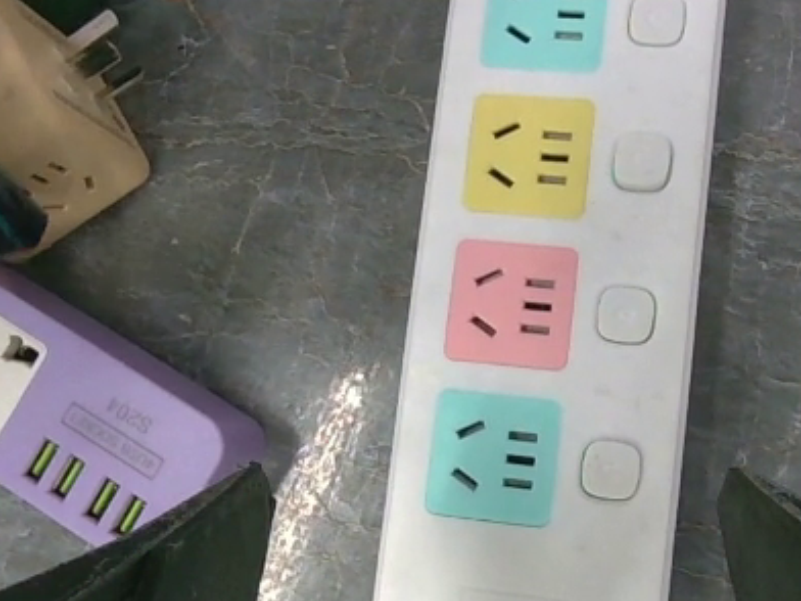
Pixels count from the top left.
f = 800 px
> If the beige cube plug should be pushed toward the long white power strip, do the fingers go on its left or right side in the camera image?
Left.
> For a vector drawn from the beige cube plug to the long white power strip in image coordinates, does its horizontal component point left or right?
Right.
> Which of the long white power strip or the beige cube plug sits with a smaller gap to the image's lower border?
The long white power strip.
